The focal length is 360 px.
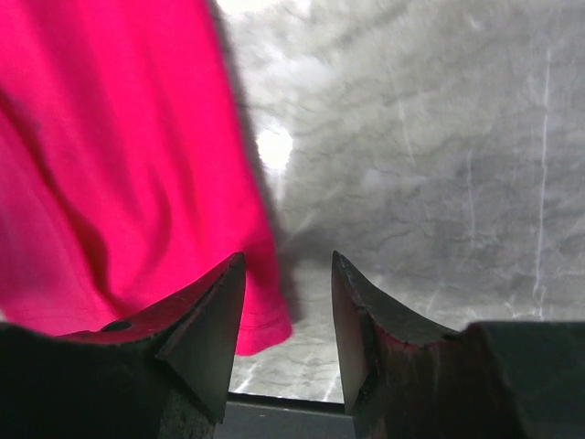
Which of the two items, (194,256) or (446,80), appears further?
(194,256)

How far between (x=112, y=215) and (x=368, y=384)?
13.3 cm

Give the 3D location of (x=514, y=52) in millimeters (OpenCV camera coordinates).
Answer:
(64, -49, 106)

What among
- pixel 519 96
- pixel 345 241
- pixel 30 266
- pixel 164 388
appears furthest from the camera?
pixel 30 266

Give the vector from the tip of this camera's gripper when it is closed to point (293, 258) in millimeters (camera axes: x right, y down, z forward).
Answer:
(3, 0, 10)

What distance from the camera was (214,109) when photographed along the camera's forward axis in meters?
0.130

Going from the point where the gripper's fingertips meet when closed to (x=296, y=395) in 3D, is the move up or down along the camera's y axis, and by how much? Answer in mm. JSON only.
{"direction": "down", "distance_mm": 83}

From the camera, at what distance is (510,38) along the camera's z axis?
10.5cm

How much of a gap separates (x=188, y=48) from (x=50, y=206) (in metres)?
0.100

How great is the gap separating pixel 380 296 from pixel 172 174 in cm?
9.7

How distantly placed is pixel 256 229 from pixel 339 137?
5.0 centimetres

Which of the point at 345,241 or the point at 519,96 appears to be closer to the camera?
the point at 519,96

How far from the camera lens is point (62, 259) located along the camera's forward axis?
176 mm

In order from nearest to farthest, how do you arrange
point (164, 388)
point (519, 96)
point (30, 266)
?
1. point (164, 388)
2. point (519, 96)
3. point (30, 266)

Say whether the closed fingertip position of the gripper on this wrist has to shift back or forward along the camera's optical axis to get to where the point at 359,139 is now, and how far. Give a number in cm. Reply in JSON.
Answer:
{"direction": "back", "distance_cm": 2.0}

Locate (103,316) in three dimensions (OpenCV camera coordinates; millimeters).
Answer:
(-99, 50, 181)

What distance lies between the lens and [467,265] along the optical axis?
0.464ft

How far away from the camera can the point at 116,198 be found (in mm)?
151

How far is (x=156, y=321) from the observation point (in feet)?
0.259

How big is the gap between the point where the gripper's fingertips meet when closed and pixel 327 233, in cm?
2.1

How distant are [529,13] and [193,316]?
0.123 m

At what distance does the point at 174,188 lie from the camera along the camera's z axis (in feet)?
0.490

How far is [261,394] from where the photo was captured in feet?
0.691

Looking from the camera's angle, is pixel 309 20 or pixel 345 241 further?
pixel 345 241

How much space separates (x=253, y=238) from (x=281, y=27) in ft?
0.260

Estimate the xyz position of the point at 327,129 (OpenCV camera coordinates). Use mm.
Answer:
(10, -32, 130)

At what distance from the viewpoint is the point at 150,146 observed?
14.2cm
